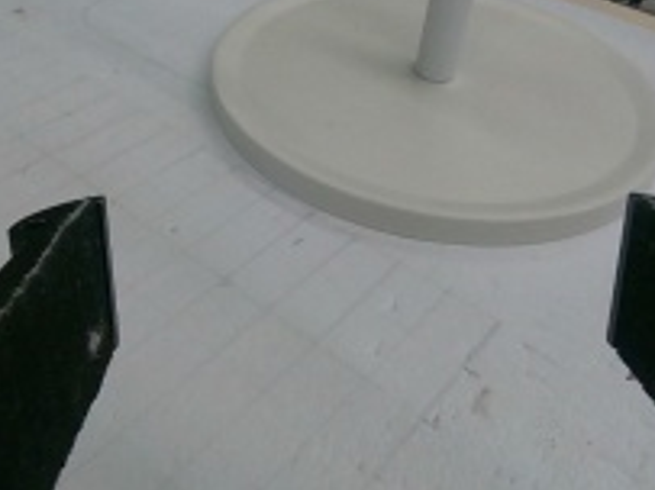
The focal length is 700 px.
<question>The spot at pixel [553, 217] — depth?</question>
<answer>25.7 centimeters</answer>
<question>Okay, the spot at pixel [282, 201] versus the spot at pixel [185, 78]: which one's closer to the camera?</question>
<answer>the spot at pixel [282, 201]</answer>
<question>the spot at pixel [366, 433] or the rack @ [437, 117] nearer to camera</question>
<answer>the spot at pixel [366, 433]</answer>
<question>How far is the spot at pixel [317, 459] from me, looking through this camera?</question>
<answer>19.0 centimeters</answer>
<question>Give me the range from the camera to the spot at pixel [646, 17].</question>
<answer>43.5 centimeters</answer>
